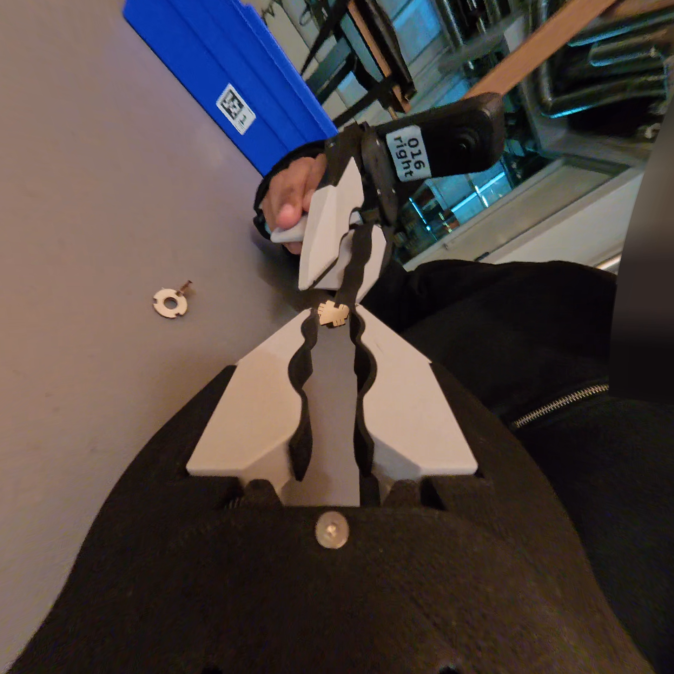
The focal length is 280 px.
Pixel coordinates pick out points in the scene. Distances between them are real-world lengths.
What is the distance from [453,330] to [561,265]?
0.15 m

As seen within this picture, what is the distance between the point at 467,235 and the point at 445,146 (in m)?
3.94

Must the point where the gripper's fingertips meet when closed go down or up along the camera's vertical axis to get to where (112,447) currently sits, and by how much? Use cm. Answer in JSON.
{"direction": "down", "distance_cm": 6.0}

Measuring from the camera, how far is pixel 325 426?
0.756 ft

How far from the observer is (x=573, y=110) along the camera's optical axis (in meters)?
2.80

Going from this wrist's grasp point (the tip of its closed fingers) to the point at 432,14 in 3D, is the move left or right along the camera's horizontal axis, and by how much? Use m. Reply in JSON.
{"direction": "right", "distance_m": 1.594}

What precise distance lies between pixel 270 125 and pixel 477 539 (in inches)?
17.41

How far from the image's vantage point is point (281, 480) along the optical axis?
0.234 feet

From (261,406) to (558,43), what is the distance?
3.25 m

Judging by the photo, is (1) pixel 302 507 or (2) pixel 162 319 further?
(2) pixel 162 319

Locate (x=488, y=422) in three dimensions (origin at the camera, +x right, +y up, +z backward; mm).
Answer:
(40, -23, -75)

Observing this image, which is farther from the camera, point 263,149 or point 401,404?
point 263,149

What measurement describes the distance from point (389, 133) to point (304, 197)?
93 mm

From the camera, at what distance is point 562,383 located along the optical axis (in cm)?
25.4

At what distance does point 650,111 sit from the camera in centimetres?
237.5

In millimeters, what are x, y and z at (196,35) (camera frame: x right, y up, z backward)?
(-154, 330, -309)

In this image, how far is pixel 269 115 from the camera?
1.140ft

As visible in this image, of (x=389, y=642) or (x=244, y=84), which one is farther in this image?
(x=244, y=84)

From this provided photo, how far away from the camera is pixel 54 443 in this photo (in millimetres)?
103

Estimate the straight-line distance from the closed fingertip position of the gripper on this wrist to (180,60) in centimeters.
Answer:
39.3

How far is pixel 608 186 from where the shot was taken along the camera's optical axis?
242.7 cm

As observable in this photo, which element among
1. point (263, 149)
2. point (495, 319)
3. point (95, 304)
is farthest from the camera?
point (263, 149)

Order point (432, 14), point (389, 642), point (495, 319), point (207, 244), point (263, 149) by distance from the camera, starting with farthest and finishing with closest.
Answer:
point (432, 14), point (263, 149), point (495, 319), point (207, 244), point (389, 642)

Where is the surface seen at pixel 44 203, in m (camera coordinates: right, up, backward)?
(-0.148, 0.067, -0.143)

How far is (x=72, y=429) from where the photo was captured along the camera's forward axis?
108mm

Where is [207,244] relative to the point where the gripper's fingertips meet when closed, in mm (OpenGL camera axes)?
(-105, 60, -76)

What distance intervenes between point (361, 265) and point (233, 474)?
6.15 inches
